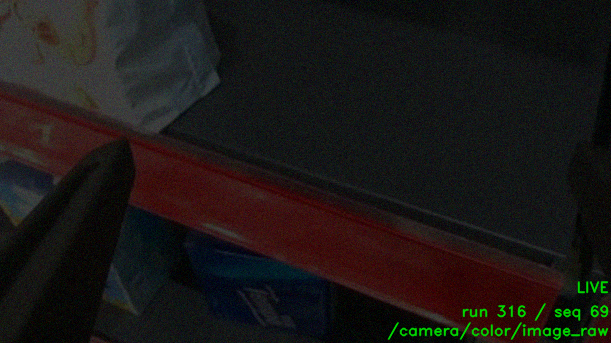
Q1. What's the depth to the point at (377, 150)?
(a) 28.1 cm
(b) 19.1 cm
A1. (a)

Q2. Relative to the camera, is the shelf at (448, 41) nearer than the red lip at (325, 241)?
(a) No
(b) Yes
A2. (a)

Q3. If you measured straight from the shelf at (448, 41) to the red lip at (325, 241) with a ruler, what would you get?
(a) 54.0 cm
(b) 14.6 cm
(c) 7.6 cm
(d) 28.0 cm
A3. (b)

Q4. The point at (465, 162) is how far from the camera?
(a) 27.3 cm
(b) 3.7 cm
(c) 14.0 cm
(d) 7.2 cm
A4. (a)

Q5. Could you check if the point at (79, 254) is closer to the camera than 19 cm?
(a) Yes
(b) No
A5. (a)

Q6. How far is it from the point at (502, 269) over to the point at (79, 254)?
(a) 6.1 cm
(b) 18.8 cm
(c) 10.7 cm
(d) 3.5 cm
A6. (b)

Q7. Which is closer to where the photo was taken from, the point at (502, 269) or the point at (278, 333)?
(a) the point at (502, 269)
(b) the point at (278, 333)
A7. (a)

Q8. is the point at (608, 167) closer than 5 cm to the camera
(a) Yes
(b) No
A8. (b)

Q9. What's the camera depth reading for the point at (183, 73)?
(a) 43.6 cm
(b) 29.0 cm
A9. (b)

